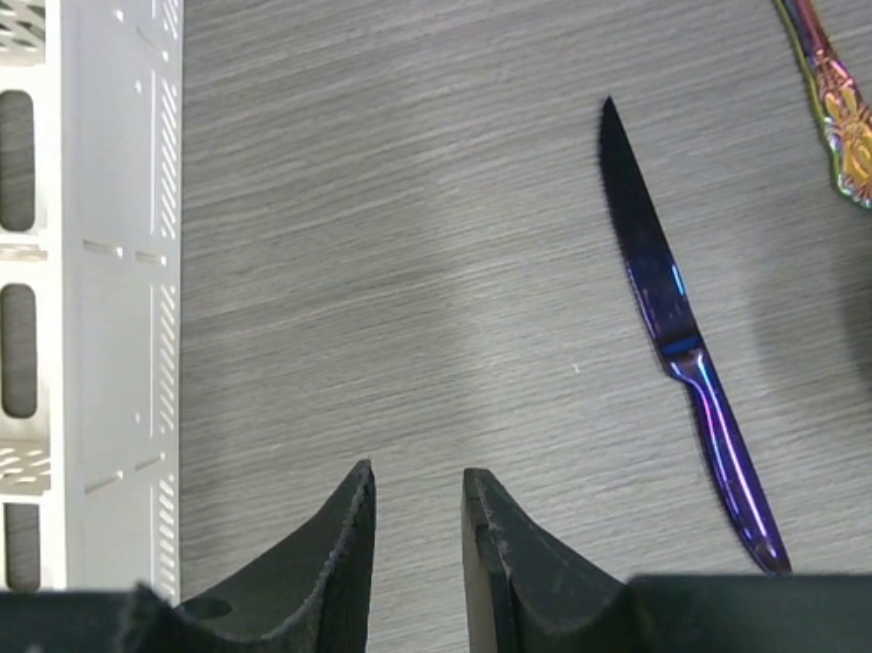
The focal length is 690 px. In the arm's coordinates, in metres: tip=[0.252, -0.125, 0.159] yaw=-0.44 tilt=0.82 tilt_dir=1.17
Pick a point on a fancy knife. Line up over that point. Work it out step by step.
Fancy knife: at (864, 158)
Where the gripper would land: (441, 415)
Offset right in the image ~ 0.171 m
Offset up in the image ~ 0.107 m
Image right, in the arm's axes = (cos(yaw), sin(yaw)) = (cos(-0.44), sin(-0.44)) = (0.905, -0.426)
Image up, in the arm's axes = (-sin(yaw), cos(yaw)) = (0.426, 0.905)
Move = offset right * image right + offset up * image up = 0.171 * (0.905, -0.426) + 0.107 * (0.426, 0.905) = (0.200, 0.024) m
New position = tip + move = (0.252, -0.125) + (0.200, 0.024) = (0.452, -0.101) m
Length of the move = sqrt(0.200**2 + 0.024**2) = 0.201 m
Lined up before the move (within 0.02 m)? 0.201 >= 0.02, so no
